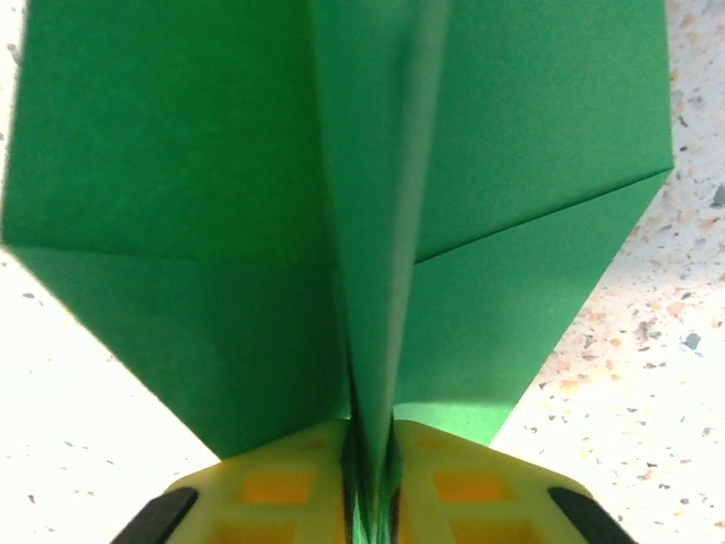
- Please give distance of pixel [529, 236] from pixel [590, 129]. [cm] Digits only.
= 2.1
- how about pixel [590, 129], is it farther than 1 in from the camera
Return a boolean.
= true
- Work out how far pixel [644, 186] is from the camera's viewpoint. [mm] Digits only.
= 82
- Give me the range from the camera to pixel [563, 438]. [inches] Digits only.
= 4.2
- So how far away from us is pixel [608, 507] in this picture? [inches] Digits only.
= 4.5
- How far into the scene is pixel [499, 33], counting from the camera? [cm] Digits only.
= 7.1
